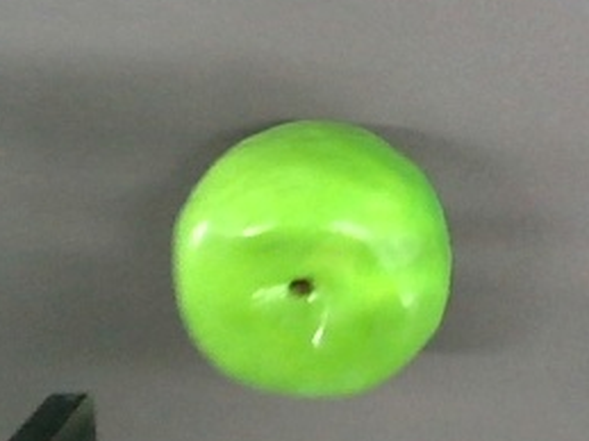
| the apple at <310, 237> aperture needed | 7 cm. |
